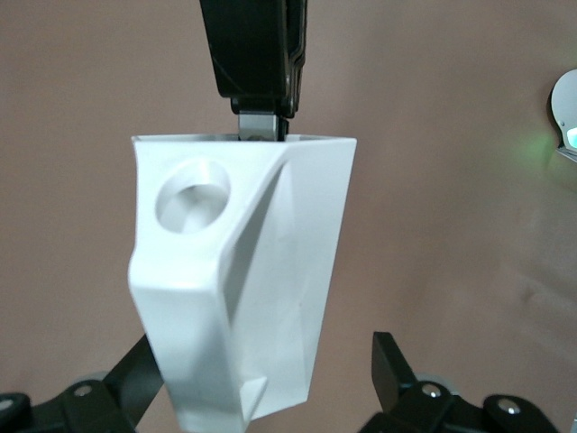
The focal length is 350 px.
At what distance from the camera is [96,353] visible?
0.527 metres

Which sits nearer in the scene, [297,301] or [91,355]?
[297,301]

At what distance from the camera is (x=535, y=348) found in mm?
613

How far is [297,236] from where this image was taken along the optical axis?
6.06 inches

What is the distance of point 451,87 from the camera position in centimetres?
63.8

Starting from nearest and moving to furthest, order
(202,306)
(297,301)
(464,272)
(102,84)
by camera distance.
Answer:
(202,306), (297,301), (102,84), (464,272)

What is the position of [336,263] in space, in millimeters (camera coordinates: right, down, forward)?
(76, 72, 584)

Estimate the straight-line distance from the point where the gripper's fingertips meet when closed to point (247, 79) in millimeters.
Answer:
132

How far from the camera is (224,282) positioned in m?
0.122

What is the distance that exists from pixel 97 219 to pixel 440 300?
1.901ft

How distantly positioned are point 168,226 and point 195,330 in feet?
0.117

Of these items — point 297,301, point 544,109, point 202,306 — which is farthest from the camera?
point 544,109

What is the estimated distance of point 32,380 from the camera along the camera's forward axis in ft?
1.686

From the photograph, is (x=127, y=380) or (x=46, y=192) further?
(x=46, y=192)

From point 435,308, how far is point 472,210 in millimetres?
188

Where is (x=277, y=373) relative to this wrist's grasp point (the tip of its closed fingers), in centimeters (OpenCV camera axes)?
(0.3, 1.7, 1.6)

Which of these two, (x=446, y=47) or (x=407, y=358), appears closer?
(x=407, y=358)

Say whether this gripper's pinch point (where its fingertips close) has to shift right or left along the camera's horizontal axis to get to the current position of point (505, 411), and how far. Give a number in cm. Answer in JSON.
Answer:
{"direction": "right", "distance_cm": 6.8}

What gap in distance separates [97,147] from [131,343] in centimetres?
31.2

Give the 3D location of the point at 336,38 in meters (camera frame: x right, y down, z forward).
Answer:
(0.081, -0.324, 0.619)

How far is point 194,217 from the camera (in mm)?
124

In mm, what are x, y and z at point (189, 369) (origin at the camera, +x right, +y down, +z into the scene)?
(-36, 53, 124)

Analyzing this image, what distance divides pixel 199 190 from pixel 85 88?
56.2cm

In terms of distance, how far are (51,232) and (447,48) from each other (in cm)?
75.0

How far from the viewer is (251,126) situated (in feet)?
0.616

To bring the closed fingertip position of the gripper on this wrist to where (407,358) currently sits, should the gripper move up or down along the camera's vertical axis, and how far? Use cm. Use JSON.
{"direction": "down", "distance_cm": 17.0}

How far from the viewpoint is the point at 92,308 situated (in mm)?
532
